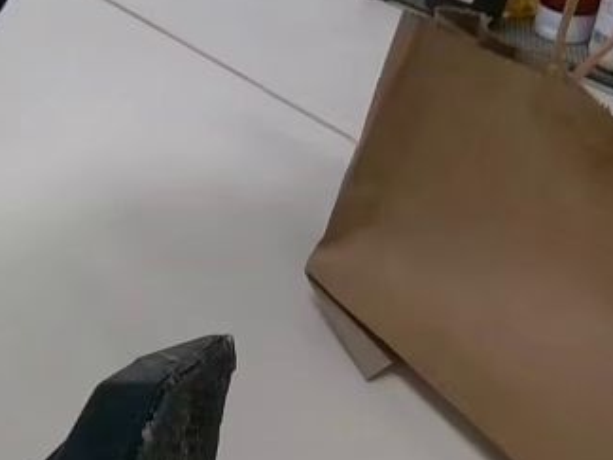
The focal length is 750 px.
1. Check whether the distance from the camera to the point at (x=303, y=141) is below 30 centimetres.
No
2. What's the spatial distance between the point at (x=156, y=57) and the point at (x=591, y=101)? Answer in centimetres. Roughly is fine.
~41 centimetres
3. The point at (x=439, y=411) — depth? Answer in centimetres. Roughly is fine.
~31 centimetres
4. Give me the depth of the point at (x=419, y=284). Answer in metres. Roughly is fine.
~0.33 metres
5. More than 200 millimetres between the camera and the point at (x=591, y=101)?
Yes
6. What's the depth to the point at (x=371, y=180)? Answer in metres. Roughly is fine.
~0.36 metres
